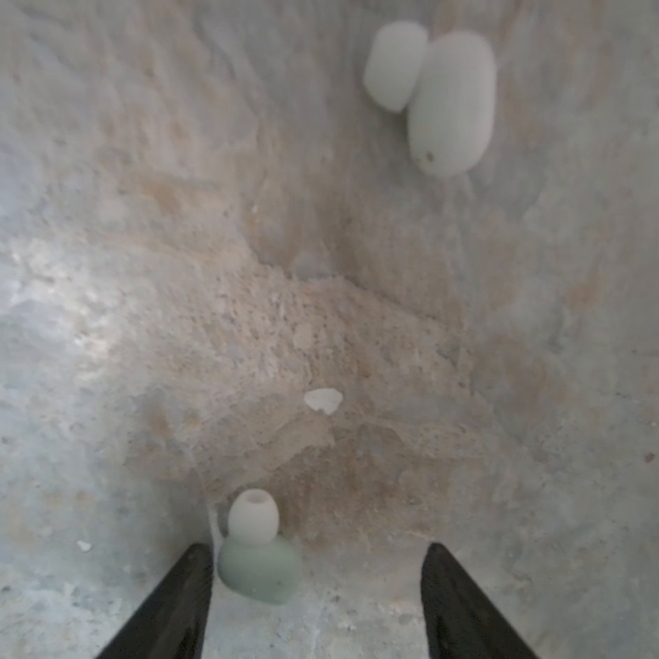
the loose mint earbud located at (258,563) depth from viewpoint	9 cm
L/R of the loose mint earbud located at (258,563) w.r.t. gripper	left
